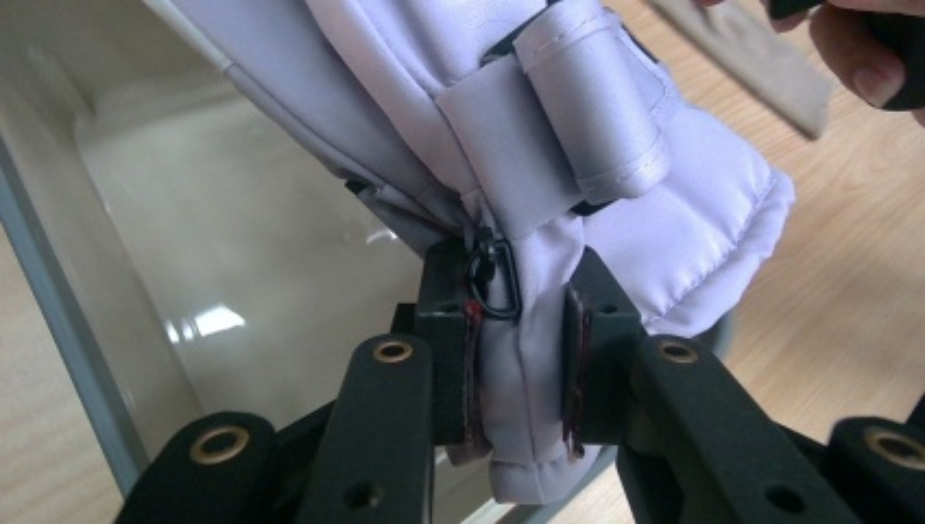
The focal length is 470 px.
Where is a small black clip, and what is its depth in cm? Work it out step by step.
Pixel: (489, 254)
Endpoints: (485, 227), (498, 320)
Size in pixels = √((498 - 485)² + (320 - 227)²) = 94 px
Physical size ≈ 1.7 cm
Depth = focal length × physical size / size in pixels = 470 × 1.7 / 94 = 8.5 cm
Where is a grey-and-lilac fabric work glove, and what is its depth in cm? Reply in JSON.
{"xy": [491, 110], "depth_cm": 8.0}
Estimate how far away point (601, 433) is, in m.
0.081
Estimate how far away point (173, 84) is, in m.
0.238
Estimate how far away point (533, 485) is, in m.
0.090
